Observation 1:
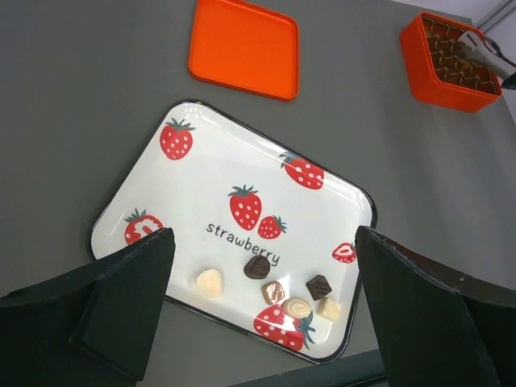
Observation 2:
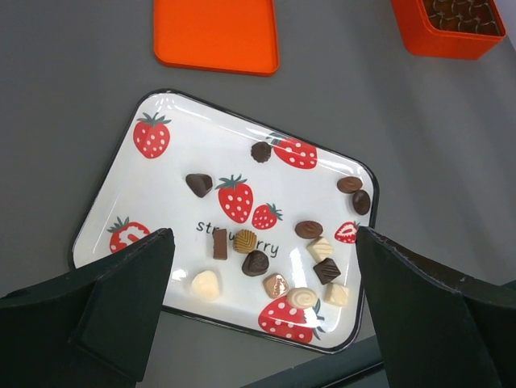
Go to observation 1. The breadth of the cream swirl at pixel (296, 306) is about 3.6 cm.
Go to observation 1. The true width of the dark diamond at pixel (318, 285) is 2.9 cm.
